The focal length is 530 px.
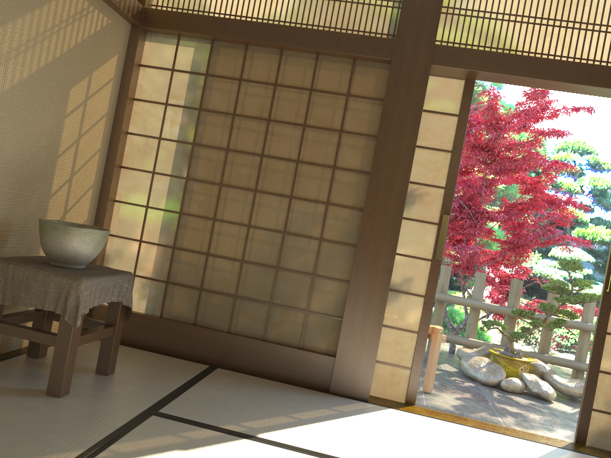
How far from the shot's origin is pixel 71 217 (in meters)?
3.48

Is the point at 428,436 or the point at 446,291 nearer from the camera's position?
the point at 428,436

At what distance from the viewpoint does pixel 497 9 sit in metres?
3.47

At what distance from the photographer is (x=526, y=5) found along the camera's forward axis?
344 cm

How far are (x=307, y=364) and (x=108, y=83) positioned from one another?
7.66 ft

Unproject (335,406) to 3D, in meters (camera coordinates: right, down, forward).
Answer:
(0.18, 1.07, 3.20)

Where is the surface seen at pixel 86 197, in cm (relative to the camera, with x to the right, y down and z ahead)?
(-149, -22, 361)

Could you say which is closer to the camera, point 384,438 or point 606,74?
point 384,438

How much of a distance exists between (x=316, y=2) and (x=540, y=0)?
1468 millimetres

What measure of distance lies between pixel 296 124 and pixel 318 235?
780 mm

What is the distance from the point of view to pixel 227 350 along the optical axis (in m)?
3.62

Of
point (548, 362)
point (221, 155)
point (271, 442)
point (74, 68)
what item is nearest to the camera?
point (271, 442)

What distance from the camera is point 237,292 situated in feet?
12.0

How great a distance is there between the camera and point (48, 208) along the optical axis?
10.6 feet

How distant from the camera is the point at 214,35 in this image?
3.67 meters

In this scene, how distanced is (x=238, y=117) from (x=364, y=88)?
0.90 m

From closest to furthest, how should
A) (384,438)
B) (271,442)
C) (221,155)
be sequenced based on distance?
(271,442), (384,438), (221,155)

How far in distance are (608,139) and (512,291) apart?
15.9ft

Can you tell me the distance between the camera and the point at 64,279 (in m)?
2.55

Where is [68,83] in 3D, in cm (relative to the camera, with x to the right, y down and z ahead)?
(-143, -88, 320)

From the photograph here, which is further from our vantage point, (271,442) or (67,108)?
(67,108)

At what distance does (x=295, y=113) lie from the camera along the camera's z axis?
12.0 feet

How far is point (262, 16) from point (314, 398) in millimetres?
2598
